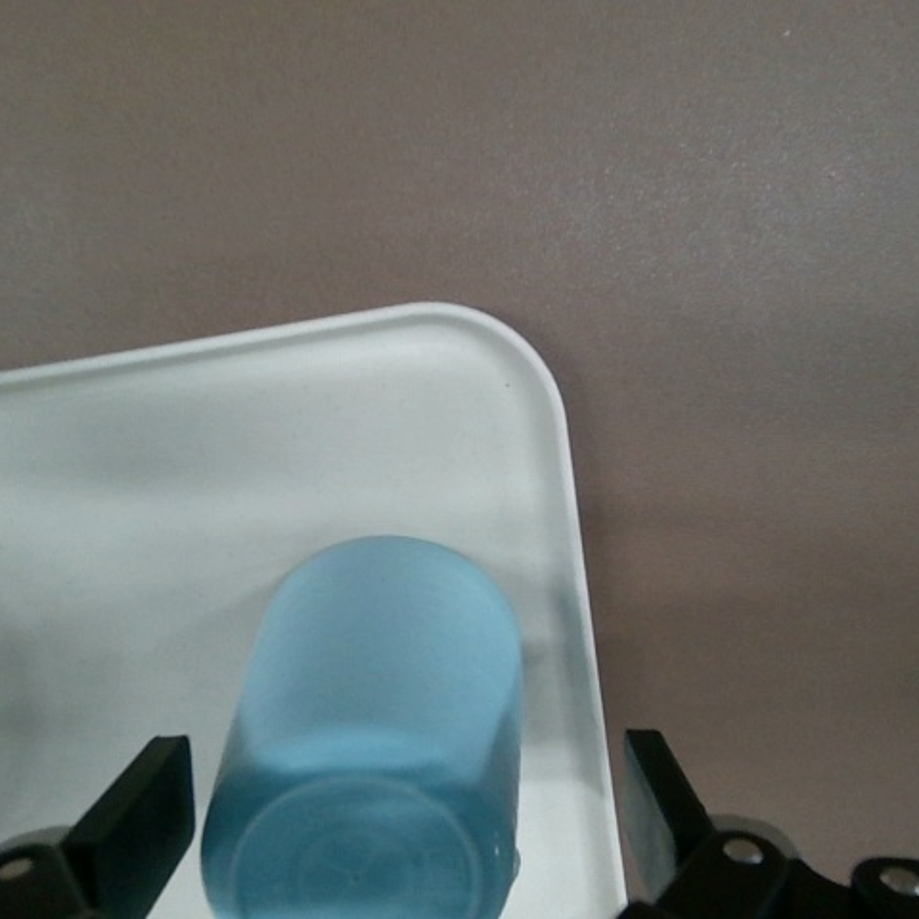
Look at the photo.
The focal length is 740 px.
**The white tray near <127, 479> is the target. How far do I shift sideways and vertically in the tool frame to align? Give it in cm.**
Move the gripper 7.7 cm to the left and 5.6 cm up.

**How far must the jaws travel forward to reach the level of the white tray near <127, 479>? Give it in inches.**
Close to 1.4 in.

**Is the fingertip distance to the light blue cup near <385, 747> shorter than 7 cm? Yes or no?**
Yes.

